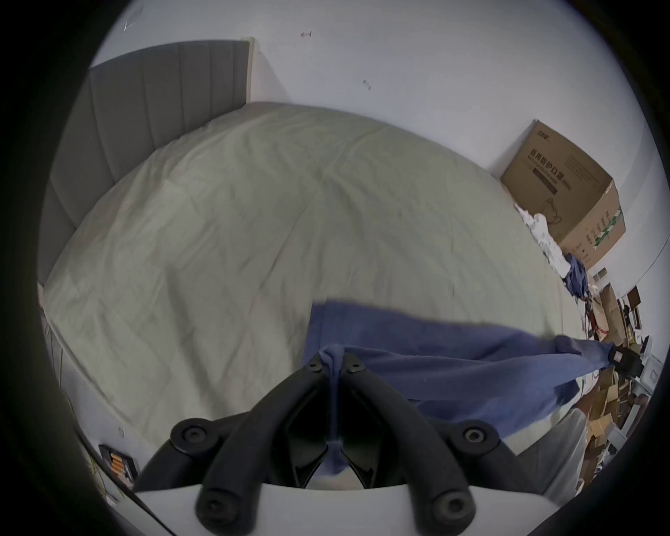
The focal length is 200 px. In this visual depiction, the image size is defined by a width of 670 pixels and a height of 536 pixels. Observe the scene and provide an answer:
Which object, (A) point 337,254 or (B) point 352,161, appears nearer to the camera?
(A) point 337,254

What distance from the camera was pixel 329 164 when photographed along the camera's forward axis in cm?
38.4

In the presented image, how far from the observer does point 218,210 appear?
253mm

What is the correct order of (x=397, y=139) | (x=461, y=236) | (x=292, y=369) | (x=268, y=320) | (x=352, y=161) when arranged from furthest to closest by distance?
1. (x=397, y=139)
2. (x=352, y=161)
3. (x=461, y=236)
4. (x=268, y=320)
5. (x=292, y=369)

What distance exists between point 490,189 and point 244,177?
0.884m

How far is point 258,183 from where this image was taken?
11.95 inches

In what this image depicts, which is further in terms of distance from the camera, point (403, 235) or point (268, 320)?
point (403, 235)

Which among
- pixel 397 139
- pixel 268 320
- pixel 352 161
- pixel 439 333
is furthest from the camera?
pixel 397 139

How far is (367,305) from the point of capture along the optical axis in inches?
8.54

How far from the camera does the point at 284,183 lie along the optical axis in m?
0.314

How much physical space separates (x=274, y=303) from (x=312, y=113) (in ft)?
2.647

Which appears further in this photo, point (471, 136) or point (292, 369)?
point (471, 136)

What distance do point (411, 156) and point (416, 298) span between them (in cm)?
50.9

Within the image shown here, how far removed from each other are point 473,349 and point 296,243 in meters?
0.268

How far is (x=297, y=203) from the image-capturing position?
28.9 centimetres

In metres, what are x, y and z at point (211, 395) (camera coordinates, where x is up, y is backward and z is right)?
(-0.114, -0.131, -0.111)

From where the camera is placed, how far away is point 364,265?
0.248m

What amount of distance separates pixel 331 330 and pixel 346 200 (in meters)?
0.218

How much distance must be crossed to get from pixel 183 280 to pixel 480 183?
0.942 metres

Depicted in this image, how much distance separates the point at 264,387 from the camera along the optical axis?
148mm

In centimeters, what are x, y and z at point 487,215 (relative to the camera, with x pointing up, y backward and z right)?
(15.1, -44.3, 43.3)

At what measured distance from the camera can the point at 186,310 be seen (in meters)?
0.167

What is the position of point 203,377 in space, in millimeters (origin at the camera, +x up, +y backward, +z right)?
(-100, -137, -121)
